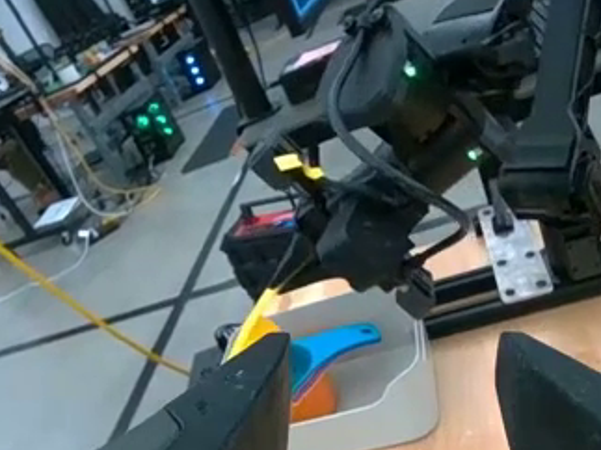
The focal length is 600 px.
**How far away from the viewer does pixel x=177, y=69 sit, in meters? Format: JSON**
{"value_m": 5.767}

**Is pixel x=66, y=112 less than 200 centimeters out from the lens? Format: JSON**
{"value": false}

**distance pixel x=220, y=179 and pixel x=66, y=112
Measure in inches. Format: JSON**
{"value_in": 53.9}

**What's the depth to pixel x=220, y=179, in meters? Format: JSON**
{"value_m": 4.027}

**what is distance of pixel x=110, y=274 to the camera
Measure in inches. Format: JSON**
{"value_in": 134.1}

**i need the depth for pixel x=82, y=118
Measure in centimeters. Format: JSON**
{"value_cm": 444.1}

